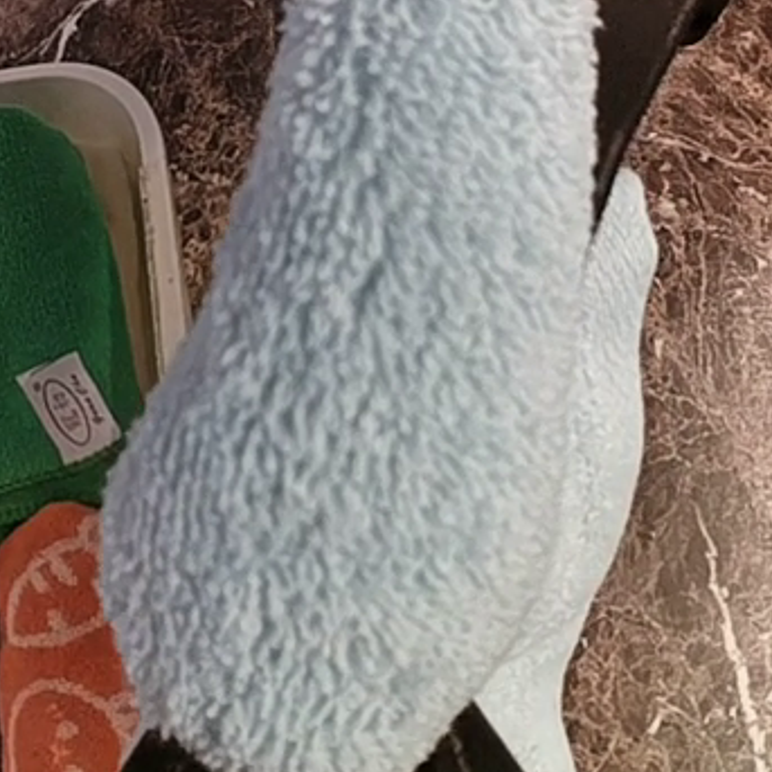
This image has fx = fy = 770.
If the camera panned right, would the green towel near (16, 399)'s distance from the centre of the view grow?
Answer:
yes
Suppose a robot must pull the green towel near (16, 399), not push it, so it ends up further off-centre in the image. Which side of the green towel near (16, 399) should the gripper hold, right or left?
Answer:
left
